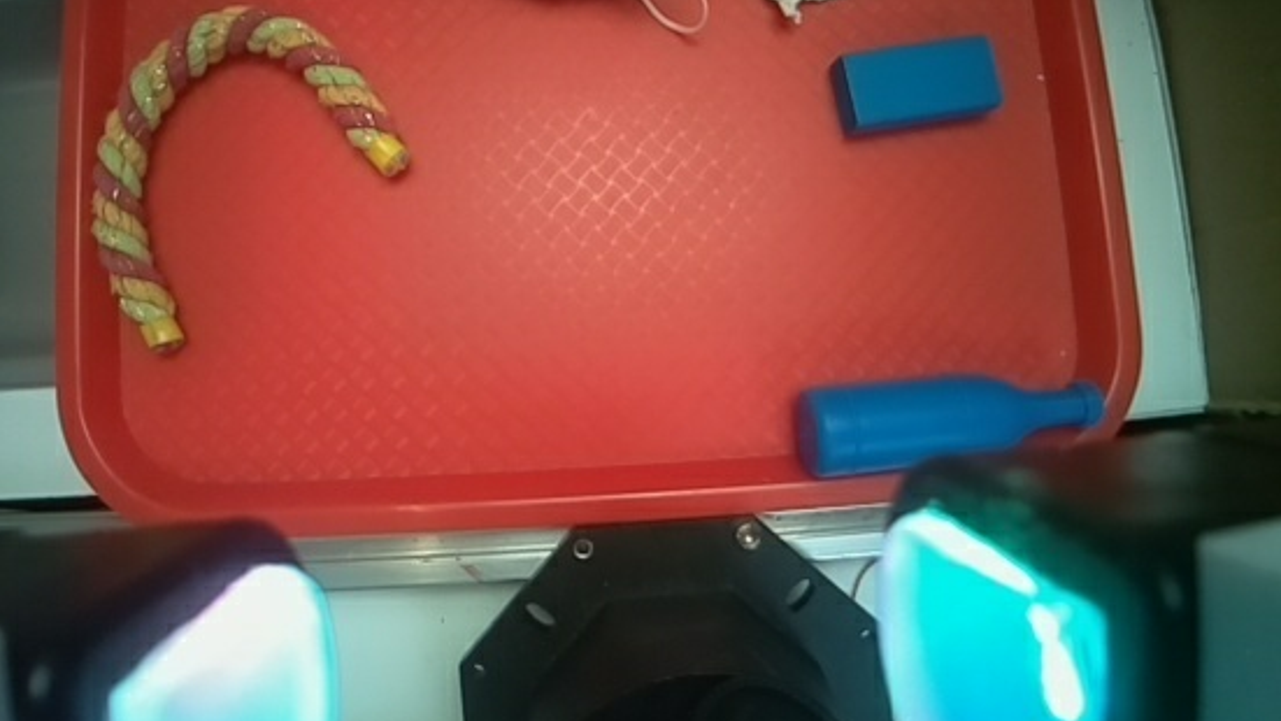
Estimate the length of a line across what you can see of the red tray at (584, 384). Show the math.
Physical size ≈ 40.9 cm
Opposite edges: (61, 172), (1107, 107)
Size in pixels = √((1107 - 61)² + (172 - 107)²) = 1048 px
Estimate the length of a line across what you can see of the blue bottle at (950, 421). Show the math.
Physical size ≈ 11.2 cm
Opposite edges: (797, 435), (1105, 407)
Size in pixels = √((1105 - 797)² + (435 - 407)²) = 309 px
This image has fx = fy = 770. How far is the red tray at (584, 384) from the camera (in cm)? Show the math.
Distance from the camera = focal length × physical size / size in pixels = 770 × 40.9 / 1048 = 30.1 cm
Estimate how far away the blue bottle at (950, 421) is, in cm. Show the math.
Distance from the camera = focal length × physical size / size in pixels = 770 × 11.2 / 309 = 27.9 cm
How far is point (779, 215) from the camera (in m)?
0.302
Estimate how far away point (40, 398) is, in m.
0.292
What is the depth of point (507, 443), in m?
0.292
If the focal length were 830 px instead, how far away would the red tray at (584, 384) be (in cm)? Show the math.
Distance from the camera = focal length × physical size / size in pixels = 830 × 40.9 / 1048 = 32.4 cm
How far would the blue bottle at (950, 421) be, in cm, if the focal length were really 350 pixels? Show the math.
Distance from the camera = focal length × physical size / size in pixels = 350 × 11.2 / 309 = 12.7 cm
